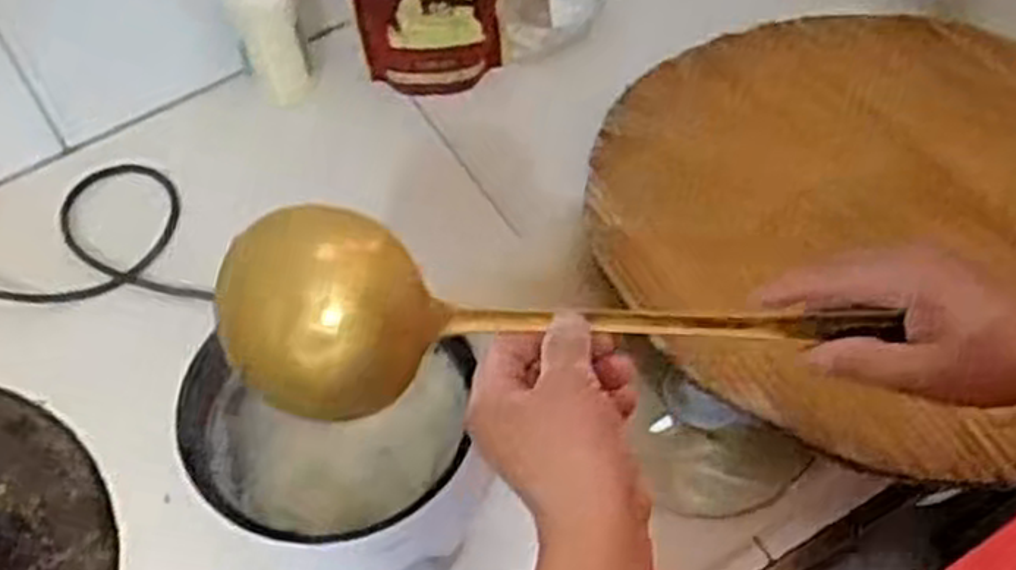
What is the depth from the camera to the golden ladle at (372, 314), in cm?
53.6
